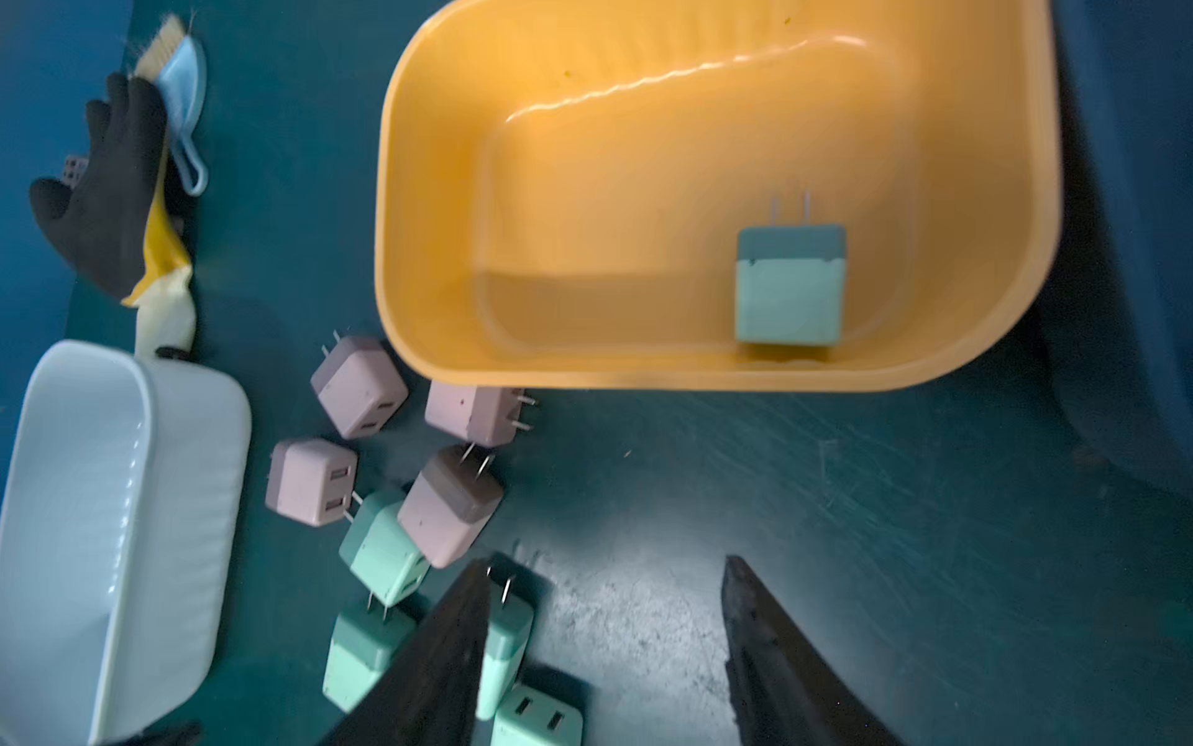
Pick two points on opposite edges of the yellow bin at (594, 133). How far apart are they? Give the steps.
Real size ≈ 24.8 cm
Opposite edges: (377, 195), (1059, 195)
Size in the image = 1059 − 377 = 682 px
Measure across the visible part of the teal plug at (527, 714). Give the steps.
Real size ≈ 4.2 cm
Opposite edges: (496, 714), (581, 714)
Size in the image = 581 − 496 = 85 px
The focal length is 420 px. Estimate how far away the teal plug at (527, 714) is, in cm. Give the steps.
Distance from the camera = focal length × real size ÷ size in the image = 420 × 4.2 ÷ 85 = 20.8 cm
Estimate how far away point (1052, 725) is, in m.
0.154
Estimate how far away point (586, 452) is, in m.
0.223
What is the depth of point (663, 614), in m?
0.203
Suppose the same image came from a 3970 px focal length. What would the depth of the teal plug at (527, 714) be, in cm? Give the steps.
Distance from the camera = focal length × real size ÷ size in the image = 3970 × 4.2 ÷ 85 = 196.2 cm
